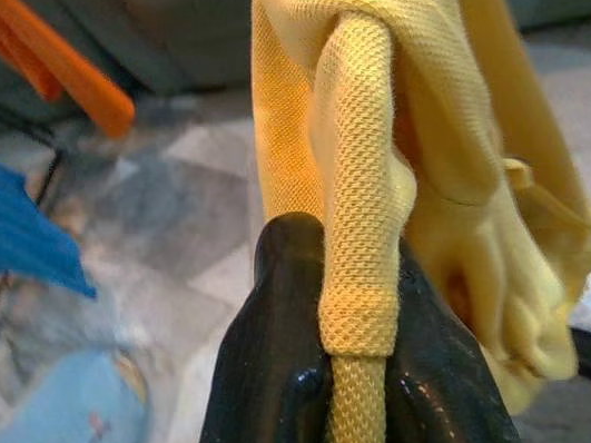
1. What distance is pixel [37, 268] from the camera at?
848 millimeters
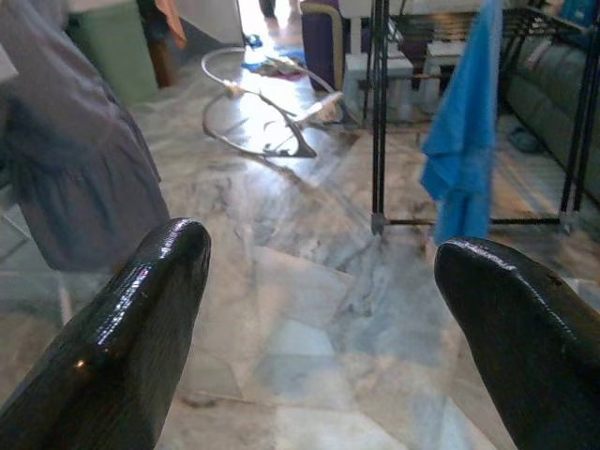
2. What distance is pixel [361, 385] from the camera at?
851 millimeters
